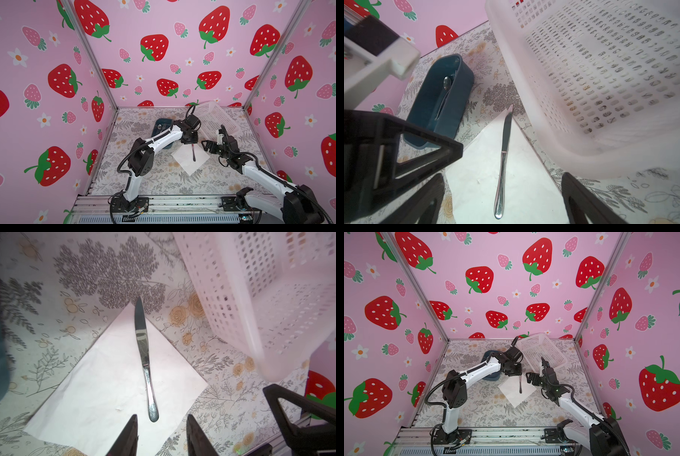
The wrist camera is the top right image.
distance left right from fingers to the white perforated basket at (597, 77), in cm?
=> 15.5cm right
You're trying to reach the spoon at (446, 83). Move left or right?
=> left
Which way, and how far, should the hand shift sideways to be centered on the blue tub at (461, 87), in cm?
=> 10.1cm left
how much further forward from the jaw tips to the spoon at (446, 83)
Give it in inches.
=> 13.8in
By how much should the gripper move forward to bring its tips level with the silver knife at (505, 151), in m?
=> 0.118m
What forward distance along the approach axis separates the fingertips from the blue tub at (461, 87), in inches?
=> 9.7in
